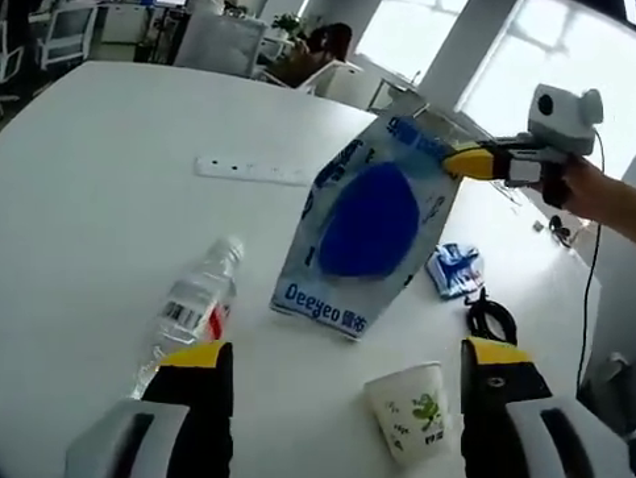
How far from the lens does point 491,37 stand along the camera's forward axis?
1.847 m

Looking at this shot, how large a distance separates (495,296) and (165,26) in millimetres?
3963

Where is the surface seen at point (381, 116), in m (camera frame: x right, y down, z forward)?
(0.056, -0.111, 0.229)

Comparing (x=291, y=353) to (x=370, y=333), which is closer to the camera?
(x=291, y=353)

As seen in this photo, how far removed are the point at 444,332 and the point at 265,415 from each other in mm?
253

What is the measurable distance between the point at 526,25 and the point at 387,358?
3207 mm

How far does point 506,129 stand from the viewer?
6.586ft

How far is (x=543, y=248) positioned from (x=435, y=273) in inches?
31.98

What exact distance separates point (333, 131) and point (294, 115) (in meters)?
0.117

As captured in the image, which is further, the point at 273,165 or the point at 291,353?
the point at 273,165

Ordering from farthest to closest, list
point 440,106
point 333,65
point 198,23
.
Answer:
1. point 440,106
2. point 333,65
3. point 198,23

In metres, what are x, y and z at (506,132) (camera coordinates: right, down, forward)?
(1.738, -0.983, 2.008)

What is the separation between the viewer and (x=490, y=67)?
6.604 ft

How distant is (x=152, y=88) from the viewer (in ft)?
1.683

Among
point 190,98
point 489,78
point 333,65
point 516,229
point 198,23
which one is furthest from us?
point 489,78

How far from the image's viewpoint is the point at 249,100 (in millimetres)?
660

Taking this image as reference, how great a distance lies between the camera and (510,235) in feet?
2.387

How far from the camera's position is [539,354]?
35.3 cm

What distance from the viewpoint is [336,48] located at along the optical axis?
167.0 cm

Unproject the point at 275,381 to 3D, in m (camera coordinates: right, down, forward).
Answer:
(-0.038, 0.122, 0.215)

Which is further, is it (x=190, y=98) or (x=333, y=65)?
(x=333, y=65)

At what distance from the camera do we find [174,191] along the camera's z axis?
32.4 cm

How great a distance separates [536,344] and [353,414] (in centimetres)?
41.1
